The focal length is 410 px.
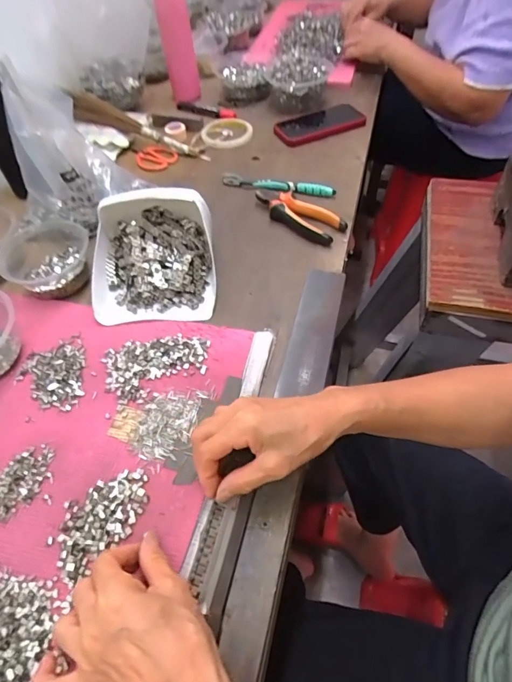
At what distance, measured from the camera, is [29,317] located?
0.512 metres

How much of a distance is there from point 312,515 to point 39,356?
77.0 cm

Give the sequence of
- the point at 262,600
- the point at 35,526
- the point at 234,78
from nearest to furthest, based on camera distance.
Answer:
1. the point at 262,600
2. the point at 35,526
3. the point at 234,78

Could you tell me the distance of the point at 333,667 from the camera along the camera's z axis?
47.7cm

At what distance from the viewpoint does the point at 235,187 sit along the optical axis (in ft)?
2.212

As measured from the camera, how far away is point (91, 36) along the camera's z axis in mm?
781

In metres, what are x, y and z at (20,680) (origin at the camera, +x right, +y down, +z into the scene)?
(-0.169, 0.244, 0.297)

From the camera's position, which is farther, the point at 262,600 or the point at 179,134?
the point at 179,134

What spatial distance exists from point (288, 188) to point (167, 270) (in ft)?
0.868

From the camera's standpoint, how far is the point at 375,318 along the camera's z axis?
1005mm

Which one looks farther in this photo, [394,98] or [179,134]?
[394,98]

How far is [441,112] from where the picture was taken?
3.012 feet

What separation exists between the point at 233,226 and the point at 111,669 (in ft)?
1.685

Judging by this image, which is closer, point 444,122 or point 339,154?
point 339,154

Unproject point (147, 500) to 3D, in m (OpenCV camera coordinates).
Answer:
(-0.098, 0.144, 0.374)

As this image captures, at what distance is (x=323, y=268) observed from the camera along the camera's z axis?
1.828ft

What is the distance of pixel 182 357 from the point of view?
46.2 cm

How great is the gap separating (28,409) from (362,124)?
746 millimetres

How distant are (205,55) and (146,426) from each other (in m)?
0.880

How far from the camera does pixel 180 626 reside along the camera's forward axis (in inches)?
10.38

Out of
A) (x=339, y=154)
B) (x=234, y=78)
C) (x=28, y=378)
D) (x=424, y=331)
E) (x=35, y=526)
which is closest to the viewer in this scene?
(x=35, y=526)

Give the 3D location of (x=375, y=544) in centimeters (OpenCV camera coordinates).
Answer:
(25.7, 43.7, 88.7)

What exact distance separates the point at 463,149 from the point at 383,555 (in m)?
0.971
